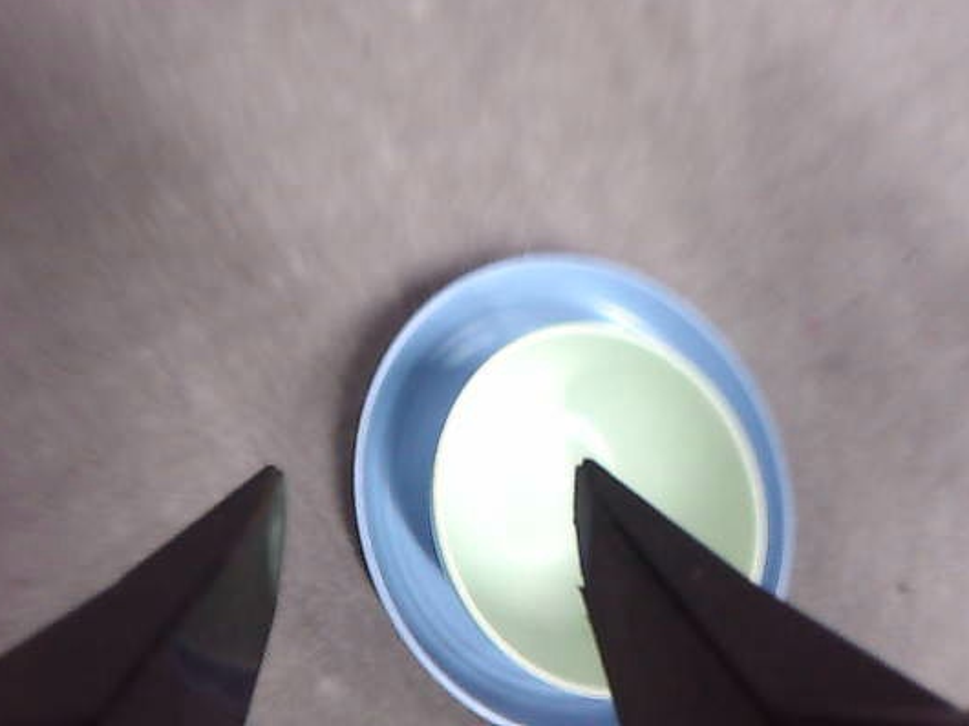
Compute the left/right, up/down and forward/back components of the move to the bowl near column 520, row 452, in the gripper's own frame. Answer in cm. 3.8 to the right, 12.9 down and 21.9 forward
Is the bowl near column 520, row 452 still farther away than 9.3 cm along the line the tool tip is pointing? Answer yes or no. Yes
